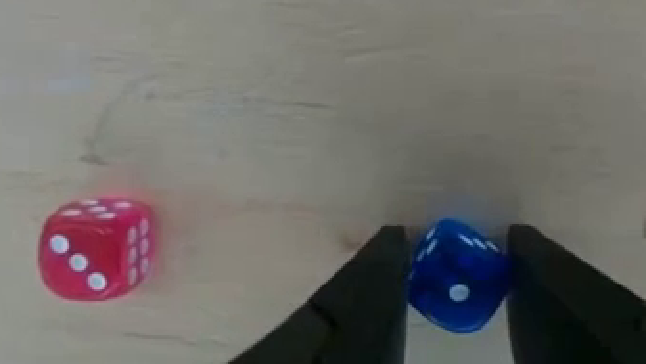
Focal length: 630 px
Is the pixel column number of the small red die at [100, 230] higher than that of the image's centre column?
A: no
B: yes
A: no

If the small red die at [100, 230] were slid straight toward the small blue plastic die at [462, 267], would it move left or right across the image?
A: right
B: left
A: right

